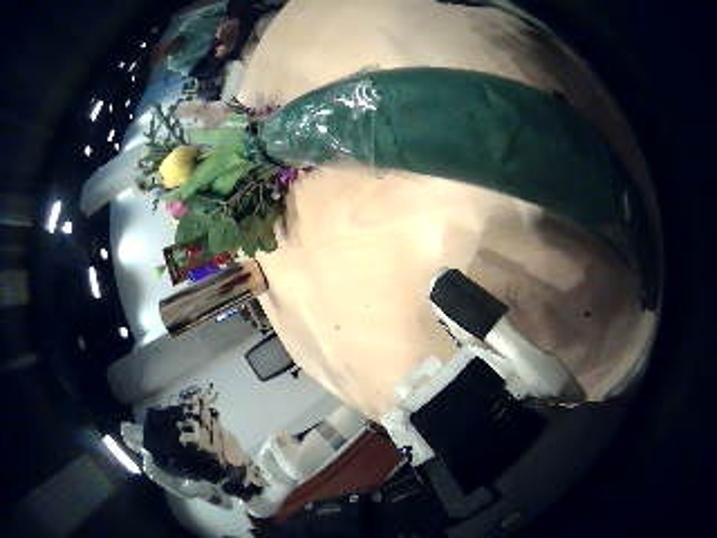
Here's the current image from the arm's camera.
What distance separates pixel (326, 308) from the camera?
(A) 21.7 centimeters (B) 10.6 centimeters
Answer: A
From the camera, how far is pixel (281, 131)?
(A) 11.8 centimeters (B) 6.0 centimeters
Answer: B
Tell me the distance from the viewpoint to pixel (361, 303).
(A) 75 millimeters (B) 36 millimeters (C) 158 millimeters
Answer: C
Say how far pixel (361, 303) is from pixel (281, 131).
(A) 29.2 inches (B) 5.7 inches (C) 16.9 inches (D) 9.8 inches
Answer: B
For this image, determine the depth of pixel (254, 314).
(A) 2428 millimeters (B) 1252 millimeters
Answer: B
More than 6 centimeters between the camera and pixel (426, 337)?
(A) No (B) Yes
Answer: B
